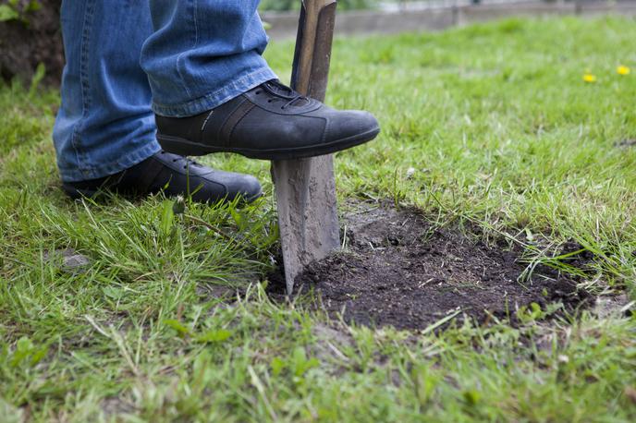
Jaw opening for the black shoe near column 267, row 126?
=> ~4.0 inches
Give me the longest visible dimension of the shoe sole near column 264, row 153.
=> ~11.3 inches
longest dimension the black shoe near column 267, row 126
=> ~11.4 inches
